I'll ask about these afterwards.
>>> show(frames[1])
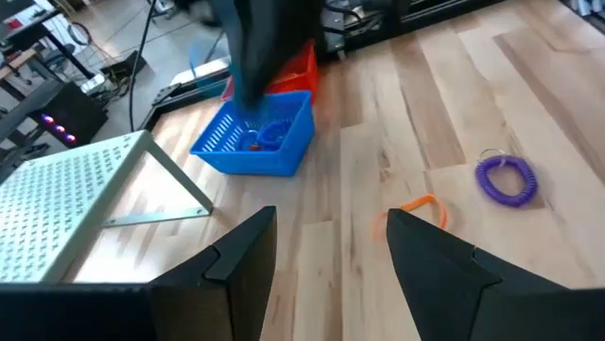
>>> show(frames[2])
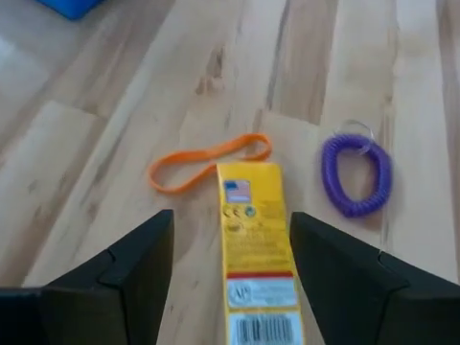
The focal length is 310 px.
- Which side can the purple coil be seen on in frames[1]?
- Right.
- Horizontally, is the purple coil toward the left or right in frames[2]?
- Right.
